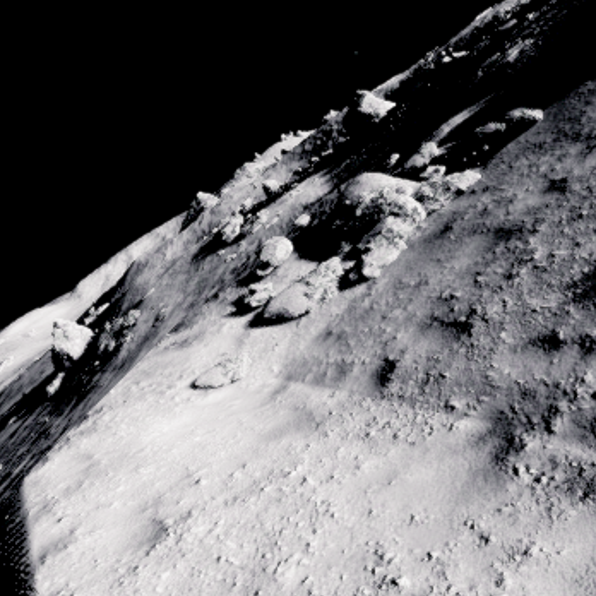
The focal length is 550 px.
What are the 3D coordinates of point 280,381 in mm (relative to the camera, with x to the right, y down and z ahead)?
(-336, 1317, 8798)

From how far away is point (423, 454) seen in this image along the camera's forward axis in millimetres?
5024

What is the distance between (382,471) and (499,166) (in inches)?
316

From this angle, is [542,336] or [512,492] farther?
[542,336]

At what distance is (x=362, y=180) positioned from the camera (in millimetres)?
13063

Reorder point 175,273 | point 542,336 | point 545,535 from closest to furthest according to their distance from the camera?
point 545,535, point 542,336, point 175,273

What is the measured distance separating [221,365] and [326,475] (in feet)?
14.5

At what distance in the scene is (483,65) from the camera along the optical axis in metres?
24.8

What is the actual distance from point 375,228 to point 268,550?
7852mm

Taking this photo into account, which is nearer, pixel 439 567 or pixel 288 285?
pixel 439 567

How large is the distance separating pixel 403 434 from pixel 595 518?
2091 mm

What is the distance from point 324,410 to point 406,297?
8.46ft

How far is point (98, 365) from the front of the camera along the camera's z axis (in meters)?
33.7

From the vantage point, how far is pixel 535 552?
137 inches

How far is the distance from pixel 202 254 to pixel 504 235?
30.0 meters

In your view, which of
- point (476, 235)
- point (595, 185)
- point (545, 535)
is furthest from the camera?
point (476, 235)

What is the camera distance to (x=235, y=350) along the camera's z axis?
406 inches

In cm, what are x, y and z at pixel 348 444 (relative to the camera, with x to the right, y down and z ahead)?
(48, 149, 574)

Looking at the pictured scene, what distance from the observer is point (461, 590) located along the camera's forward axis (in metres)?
3.38

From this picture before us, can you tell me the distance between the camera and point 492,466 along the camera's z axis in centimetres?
449

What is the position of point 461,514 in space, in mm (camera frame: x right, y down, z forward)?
(1110, 1509, 4048)

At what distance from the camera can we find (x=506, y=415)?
203 inches

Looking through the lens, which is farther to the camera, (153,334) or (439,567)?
(153,334)
